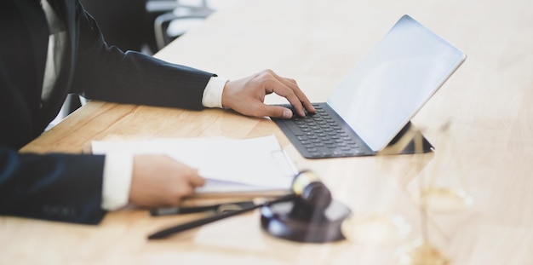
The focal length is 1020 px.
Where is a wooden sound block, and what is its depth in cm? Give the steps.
Position in the image: (304, 221)
Endpoints: (260, 220), (341, 223)
Span in the image = √((341 − 260)² + (223 − 220)²) = 81 px
Physical span ≈ 10.3 cm
Depth = focal length × physical span / span in the image = 1020 × 10.3 / 81 = 129.7 cm
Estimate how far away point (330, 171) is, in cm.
149.9
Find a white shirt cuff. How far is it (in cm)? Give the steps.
Position in the image: (117, 181)
Endpoints: (112, 210), (120, 153)
Span in the image = √((120 − 112)² + (210 − 153)²) = 58 px
Physical span ≈ 7.4 cm
Depth = focal length × physical span / span in the image = 1020 × 7.4 / 58 = 130.1 cm
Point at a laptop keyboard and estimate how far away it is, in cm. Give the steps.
Position in the image: (322, 135)
Endpoints: (272, 119), (371, 152)
Span in the image = √((371 − 272)² + (152 − 119)²) = 104 px
Physical span ≈ 16.6 cm
Depth = focal length × physical span / span in the image = 1020 × 16.6 / 104 = 162.8 cm
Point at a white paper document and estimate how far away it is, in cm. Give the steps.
Position in the image: (219, 161)
Endpoints: (93, 141), (295, 173)
Span in the image = √((295 − 93)² + (173 − 141)²) = 205 px
Physical span ≈ 29.7 cm
Depth = focal length × physical span / span in the image = 1020 × 29.7 / 205 = 147.8 cm
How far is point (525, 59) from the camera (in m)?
2.161
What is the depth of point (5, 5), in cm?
158.9
